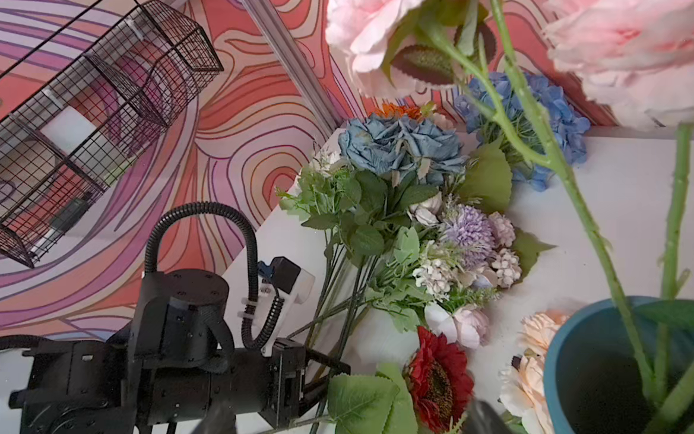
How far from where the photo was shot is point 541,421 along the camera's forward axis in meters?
0.290

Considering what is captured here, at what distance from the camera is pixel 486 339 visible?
417 millimetres

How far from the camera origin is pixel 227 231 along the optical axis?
31.80 inches

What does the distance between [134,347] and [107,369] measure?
0.115 feet

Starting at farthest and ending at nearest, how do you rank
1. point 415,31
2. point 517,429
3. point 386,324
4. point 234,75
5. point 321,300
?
point 234,75 > point 321,300 > point 386,324 > point 517,429 > point 415,31

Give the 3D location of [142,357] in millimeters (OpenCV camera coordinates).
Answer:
(-163, 104, 324)

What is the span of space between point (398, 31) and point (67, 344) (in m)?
0.353

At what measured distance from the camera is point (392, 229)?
0.465 m

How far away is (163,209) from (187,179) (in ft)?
0.215

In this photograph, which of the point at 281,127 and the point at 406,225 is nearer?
the point at 406,225

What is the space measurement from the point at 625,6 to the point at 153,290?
0.337 metres

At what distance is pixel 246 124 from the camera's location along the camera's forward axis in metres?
0.797

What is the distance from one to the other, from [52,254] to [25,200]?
9.6cm

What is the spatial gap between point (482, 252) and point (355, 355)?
0.627 ft

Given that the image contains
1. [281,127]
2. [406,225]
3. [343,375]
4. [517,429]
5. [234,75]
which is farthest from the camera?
[281,127]

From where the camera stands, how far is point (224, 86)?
75.4 cm

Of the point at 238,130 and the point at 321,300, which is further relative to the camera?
the point at 238,130

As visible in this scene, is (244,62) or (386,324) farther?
(244,62)

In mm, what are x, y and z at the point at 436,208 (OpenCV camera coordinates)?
(97, -9, 435)

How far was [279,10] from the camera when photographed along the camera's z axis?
29.95 inches

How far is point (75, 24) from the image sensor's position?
581 millimetres

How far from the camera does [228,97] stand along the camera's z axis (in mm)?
764

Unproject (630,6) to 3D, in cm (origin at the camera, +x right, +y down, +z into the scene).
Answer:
(7.5, -5.2, 10.3)
